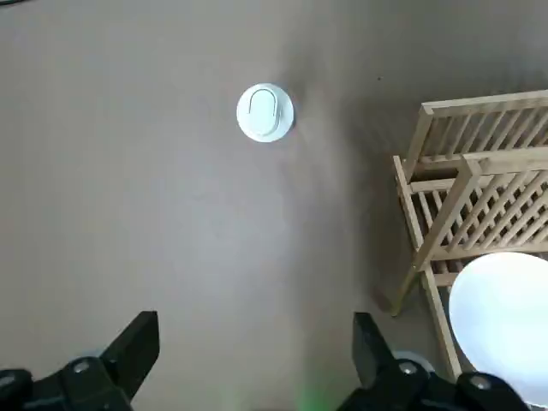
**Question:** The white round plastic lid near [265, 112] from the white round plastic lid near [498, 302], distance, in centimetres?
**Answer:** Around 40 centimetres.

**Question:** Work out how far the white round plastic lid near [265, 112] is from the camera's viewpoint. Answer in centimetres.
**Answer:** 32 centimetres.

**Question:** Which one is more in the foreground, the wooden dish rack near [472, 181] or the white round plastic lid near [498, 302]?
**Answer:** The wooden dish rack, I think.

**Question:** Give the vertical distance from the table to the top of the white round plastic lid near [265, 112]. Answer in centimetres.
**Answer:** It reaches 25 centimetres.

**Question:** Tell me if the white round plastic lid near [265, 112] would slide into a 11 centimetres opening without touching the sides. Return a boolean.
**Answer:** True

